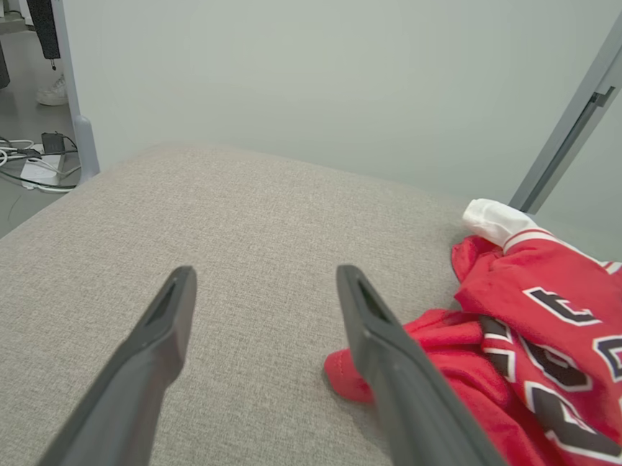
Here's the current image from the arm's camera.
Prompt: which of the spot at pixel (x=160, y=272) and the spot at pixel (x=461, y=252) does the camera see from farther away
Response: The spot at pixel (x=461, y=252)

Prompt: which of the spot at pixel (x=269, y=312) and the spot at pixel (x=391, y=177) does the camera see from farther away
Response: The spot at pixel (x=391, y=177)

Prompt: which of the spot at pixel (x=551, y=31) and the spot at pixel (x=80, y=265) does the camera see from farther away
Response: The spot at pixel (x=551, y=31)

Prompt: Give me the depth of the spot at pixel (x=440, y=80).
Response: About 66.5 cm

